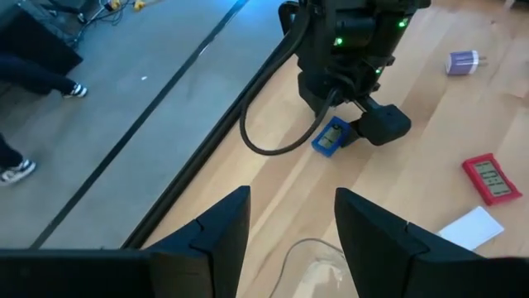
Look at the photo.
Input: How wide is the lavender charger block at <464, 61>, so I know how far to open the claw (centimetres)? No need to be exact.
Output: Probably around 3 centimetres.
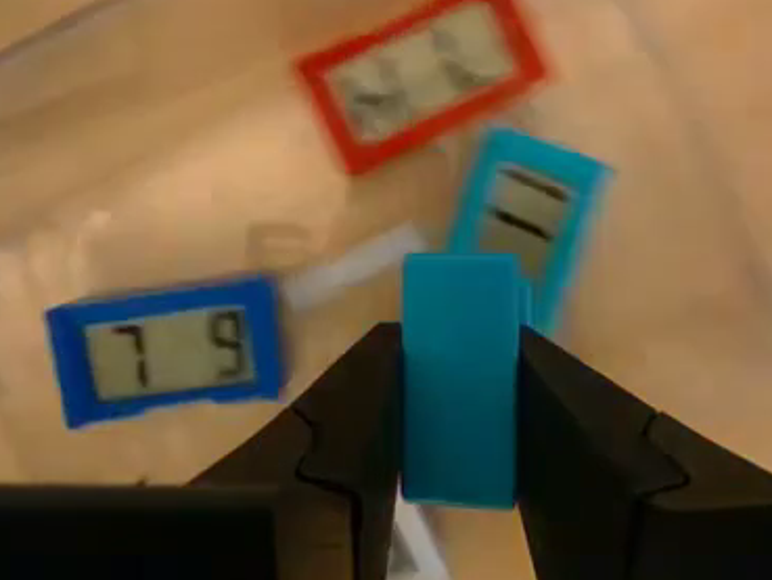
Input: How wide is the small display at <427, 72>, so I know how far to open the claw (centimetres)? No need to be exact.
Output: Probably around 3 centimetres.
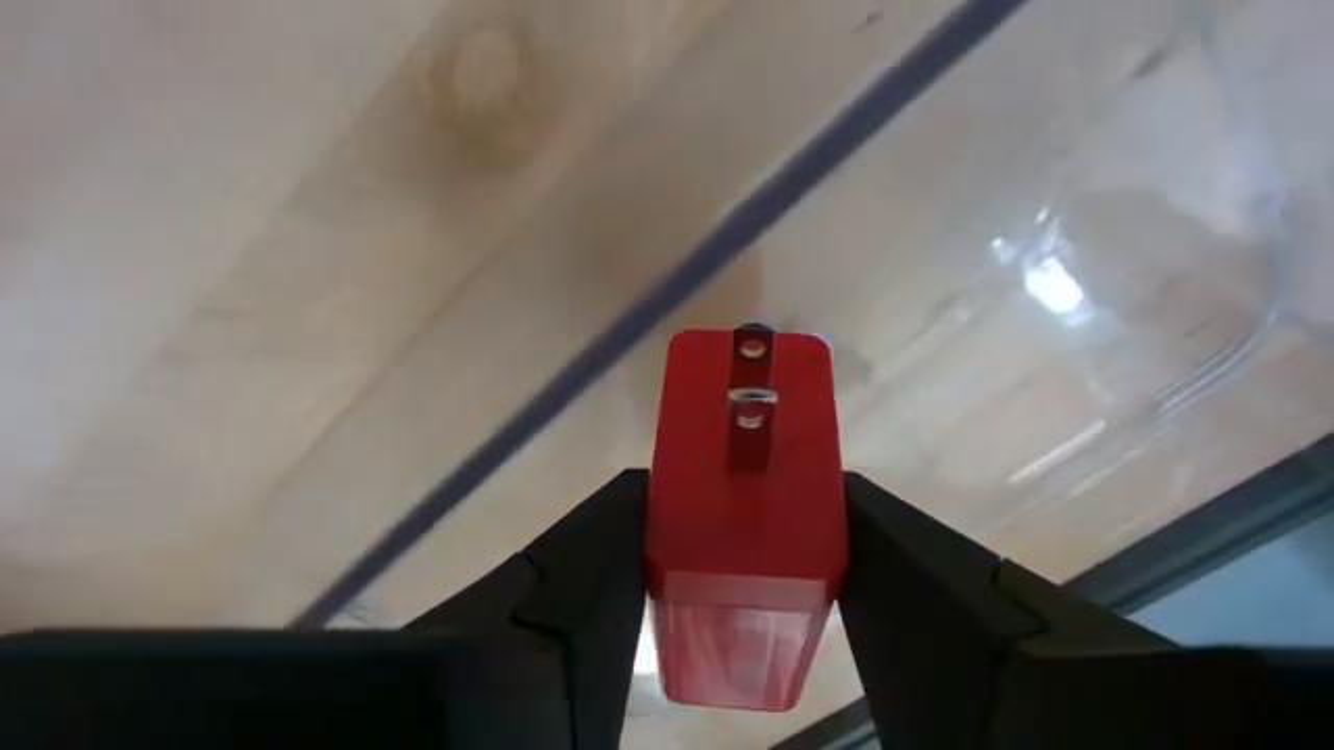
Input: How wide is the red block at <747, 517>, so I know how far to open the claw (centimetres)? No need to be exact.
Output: Probably around 3 centimetres.
